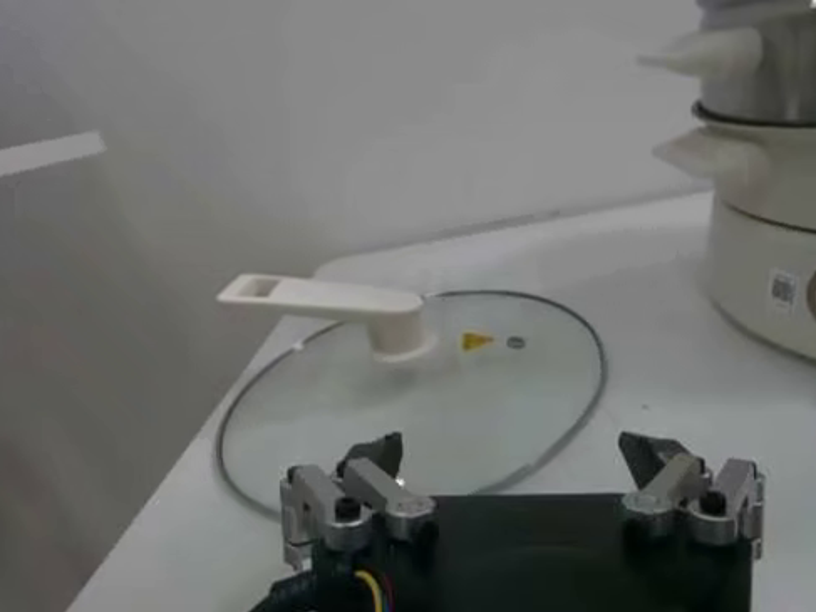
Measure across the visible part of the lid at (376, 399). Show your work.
Real size ~ 28.0 cm
Opposite edges: (231, 411), (604, 381)
Size in pixels = sqrt((604 - 231)**2 + (411 - 381)**2) = 374 px
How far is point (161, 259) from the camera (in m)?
0.735
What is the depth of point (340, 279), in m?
0.649
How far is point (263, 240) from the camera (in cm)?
72.6
